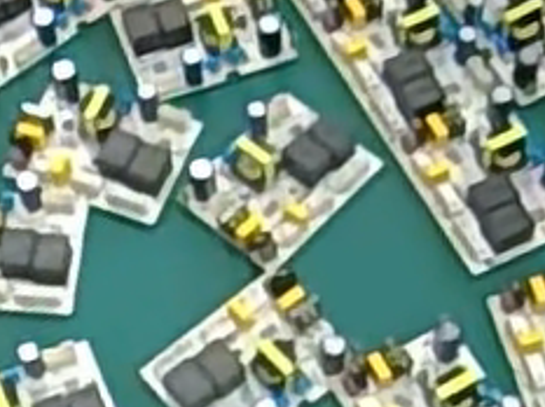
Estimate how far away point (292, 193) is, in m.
0.73
